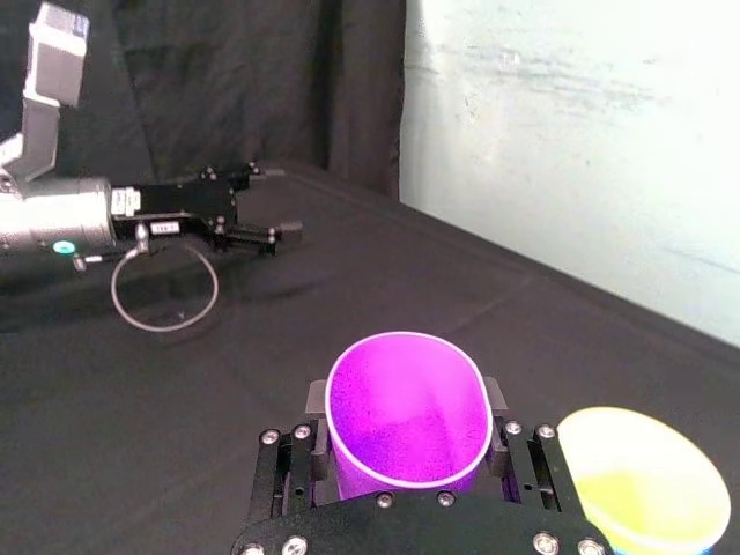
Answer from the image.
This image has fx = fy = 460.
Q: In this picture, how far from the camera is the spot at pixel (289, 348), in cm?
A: 39.3 centimetres
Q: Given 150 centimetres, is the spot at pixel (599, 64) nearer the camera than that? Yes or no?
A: yes
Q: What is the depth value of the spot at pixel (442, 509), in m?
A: 0.120 metres
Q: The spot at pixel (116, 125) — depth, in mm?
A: 691 millimetres
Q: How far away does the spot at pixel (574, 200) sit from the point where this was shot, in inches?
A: 29.5 inches
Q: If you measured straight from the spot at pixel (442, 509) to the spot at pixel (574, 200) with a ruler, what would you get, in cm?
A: 73.0 centimetres
